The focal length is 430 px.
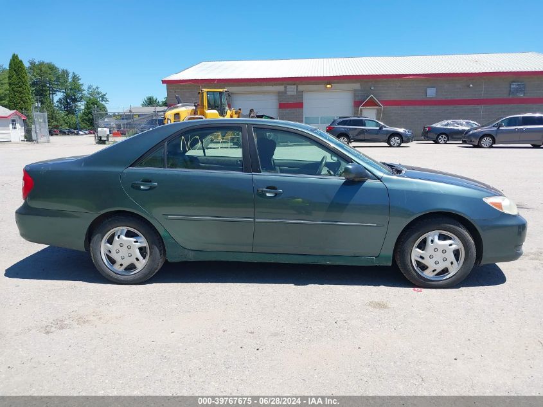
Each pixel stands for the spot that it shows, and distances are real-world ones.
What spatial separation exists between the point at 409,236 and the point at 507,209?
0.97 m

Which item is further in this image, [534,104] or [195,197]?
[534,104]

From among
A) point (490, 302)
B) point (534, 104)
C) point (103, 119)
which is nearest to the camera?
point (490, 302)

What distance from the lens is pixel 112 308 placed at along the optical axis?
3760mm

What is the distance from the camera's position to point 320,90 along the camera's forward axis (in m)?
33.2

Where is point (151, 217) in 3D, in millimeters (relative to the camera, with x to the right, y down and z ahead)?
(-1156, 130, 4172)

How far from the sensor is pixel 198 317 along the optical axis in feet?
11.7

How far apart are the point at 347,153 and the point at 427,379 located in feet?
7.04

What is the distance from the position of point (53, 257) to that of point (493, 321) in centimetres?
468

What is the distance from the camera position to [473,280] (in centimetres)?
438

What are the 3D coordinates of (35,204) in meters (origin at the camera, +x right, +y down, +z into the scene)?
(-2.38, 0.01, 4.37)

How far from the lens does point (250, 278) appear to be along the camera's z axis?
14.6 ft

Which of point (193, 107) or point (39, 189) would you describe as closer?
point (39, 189)

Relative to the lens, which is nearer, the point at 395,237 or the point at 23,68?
the point at 395,237

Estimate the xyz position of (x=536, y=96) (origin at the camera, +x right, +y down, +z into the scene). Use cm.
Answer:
(1940, -786, 3178)

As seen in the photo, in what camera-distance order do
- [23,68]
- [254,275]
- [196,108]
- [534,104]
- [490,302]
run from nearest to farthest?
[490,302], [254,275], [196,108], [534,104], [23,68]

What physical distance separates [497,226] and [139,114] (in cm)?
3900

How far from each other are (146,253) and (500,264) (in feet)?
12.6

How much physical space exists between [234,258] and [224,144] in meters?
1.13

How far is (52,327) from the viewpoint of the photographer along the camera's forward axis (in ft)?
11.2

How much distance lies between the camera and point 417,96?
3250 centimetres

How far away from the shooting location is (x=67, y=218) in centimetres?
429

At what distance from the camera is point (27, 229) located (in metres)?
4.42
